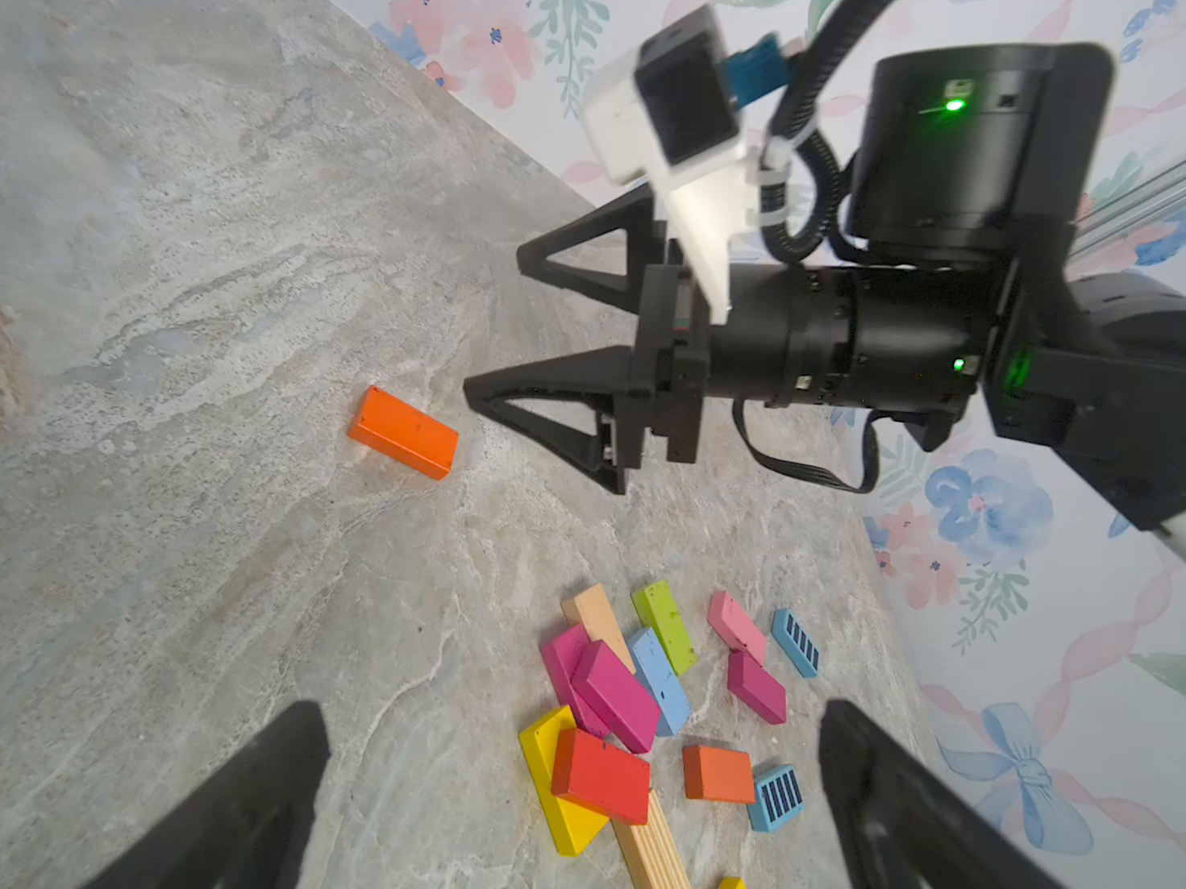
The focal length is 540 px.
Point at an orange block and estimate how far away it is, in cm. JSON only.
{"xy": [389, 423], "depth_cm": 31.3}
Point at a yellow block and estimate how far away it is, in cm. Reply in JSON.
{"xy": [578, 823], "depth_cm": 28.9}
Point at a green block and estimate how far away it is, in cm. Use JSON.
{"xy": [653, 601], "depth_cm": 40.3}
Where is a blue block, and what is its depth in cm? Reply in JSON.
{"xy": [653, 669], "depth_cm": 37.5}
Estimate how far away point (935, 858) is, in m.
0.065
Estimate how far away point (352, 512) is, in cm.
29.2
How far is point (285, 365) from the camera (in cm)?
30.1
